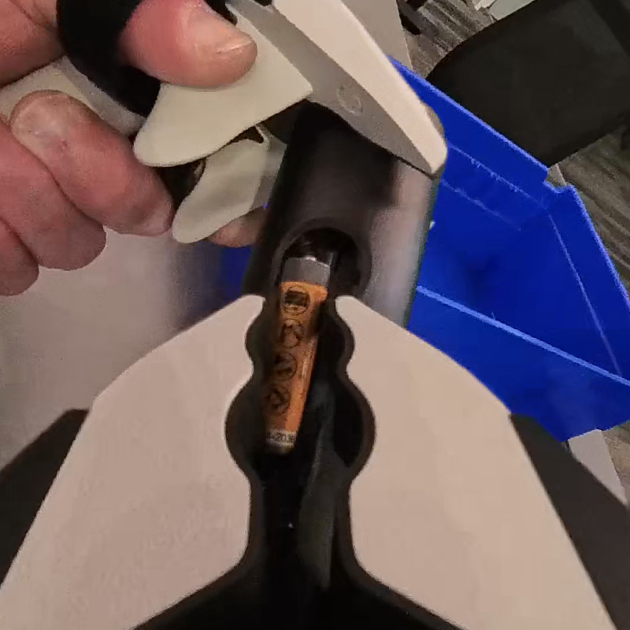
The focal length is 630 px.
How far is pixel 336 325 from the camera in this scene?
119 mm

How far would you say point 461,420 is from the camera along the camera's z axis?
0.309 feet

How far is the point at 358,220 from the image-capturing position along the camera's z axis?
0.508 feet

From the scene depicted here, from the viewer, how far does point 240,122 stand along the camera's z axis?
6.34 inches

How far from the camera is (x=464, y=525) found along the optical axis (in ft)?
0.25

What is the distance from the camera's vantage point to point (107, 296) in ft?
1.00

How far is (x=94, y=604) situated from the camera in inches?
2.55
